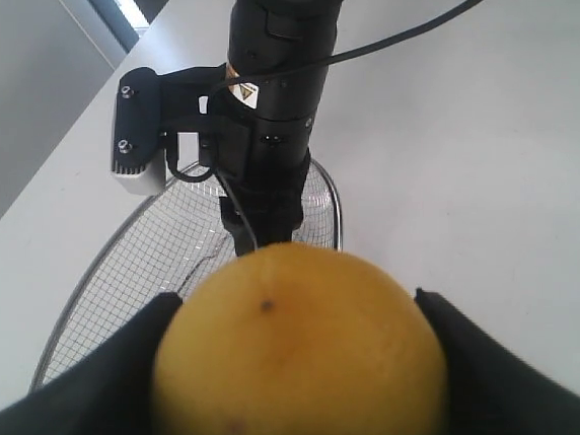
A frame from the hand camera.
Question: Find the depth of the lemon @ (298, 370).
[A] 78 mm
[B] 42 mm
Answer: A

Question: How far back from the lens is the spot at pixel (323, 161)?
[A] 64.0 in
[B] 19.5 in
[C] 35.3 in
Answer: B

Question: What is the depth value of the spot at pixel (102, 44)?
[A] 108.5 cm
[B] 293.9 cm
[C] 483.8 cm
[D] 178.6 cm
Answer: A

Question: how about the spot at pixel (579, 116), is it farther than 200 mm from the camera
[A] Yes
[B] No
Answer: A

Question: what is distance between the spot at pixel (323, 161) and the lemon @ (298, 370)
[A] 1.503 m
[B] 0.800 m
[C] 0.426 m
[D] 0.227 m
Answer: C

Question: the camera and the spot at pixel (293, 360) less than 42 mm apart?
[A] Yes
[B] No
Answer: B

